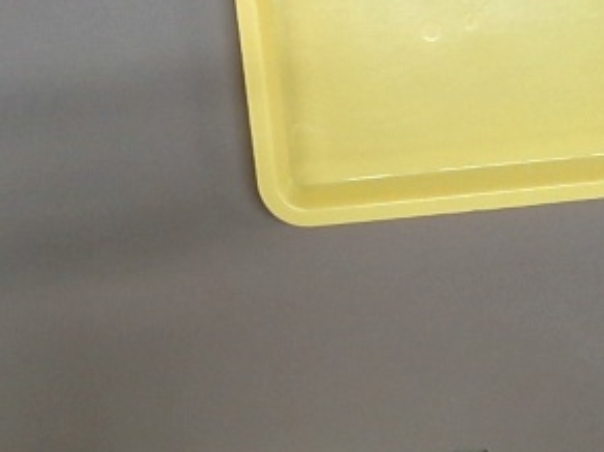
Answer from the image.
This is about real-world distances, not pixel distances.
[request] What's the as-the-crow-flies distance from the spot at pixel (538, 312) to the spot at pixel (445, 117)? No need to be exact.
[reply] Approx. 0.18 m
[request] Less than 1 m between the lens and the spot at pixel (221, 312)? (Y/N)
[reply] Y
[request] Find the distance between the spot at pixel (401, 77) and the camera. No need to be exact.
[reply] Approx. 0.59 m
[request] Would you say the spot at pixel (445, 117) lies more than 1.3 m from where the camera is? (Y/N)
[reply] N
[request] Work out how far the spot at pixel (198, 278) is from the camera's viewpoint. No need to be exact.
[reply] Approx. 0.64 m
